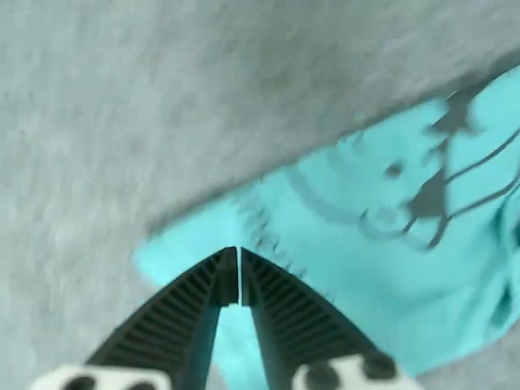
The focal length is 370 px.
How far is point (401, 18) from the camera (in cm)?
19.1
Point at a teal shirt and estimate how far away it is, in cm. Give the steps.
Position in the image: (382, 284)
Endpoints: (320, 148), (421, 373)
Size in the image = sqrt((421 - 320)^2 + (373 - 148)^2) = 247 px
True size ≈ 15.1 cm
Depth = focal length * true size / size in the image = 370 * 15.1 / 247 = 22.6 cm
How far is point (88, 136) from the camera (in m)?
0.207
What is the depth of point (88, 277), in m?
0.222
